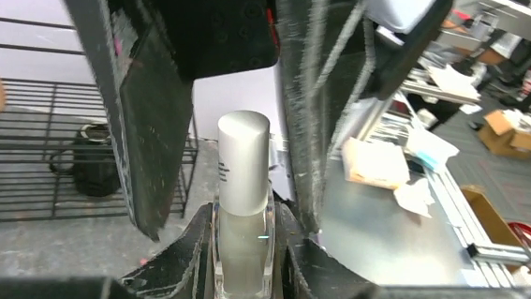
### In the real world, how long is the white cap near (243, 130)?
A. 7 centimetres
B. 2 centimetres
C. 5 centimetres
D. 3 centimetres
D

